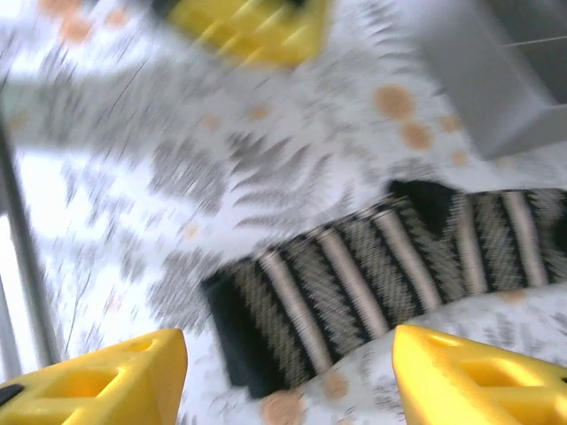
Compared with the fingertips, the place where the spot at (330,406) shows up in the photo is lower.
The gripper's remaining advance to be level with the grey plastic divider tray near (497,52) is 228 mm.
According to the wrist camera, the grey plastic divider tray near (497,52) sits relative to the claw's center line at 72 mm up.
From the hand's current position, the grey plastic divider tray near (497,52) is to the right.
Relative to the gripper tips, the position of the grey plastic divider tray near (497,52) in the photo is higher.
